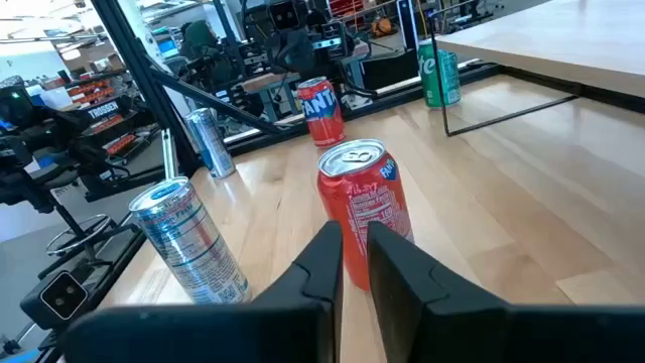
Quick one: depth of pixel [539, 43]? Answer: Approximately 0.269 metres.
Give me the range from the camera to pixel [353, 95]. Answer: 0.735 metres or so.
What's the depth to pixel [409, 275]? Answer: I'd say 0.069 metres.
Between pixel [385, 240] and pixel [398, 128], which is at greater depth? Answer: Looks like pixel [398, 128].
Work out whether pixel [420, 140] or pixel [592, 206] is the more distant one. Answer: Pixel [420, 140], by depth.
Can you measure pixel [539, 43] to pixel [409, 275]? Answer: Looks like 0.290 metres.
